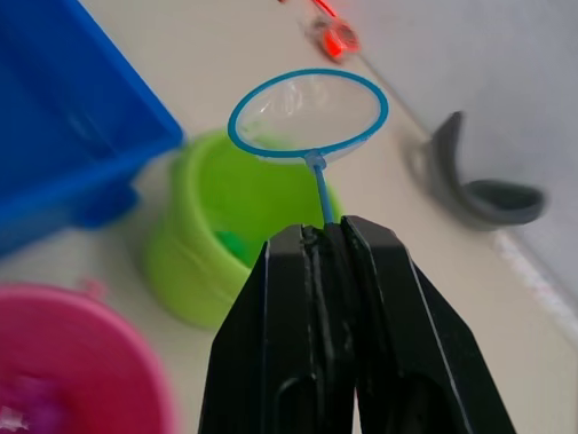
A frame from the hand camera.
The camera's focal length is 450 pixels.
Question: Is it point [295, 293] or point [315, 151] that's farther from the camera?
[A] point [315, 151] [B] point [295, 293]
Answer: A

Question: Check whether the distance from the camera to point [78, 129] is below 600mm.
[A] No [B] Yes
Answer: B

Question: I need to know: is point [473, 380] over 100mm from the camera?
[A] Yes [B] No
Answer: B

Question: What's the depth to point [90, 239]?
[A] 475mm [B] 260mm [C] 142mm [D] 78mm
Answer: B

